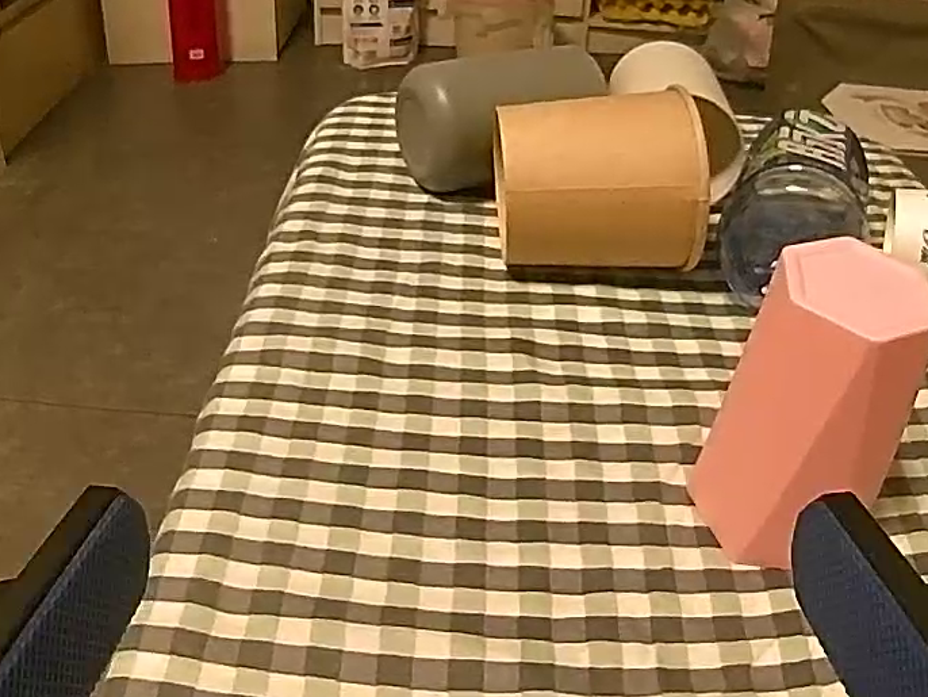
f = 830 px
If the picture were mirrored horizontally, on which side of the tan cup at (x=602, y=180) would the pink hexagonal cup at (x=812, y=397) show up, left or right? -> Left
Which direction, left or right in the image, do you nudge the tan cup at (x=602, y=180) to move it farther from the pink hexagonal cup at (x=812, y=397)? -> Left
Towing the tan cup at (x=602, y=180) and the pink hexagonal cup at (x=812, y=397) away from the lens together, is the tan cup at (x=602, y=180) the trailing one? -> No
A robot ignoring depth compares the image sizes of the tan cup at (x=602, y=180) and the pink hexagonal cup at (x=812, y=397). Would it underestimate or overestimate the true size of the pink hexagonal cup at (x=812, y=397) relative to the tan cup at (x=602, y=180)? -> Overestimate
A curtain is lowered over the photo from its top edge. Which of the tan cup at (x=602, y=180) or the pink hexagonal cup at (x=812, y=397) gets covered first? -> The tan cup
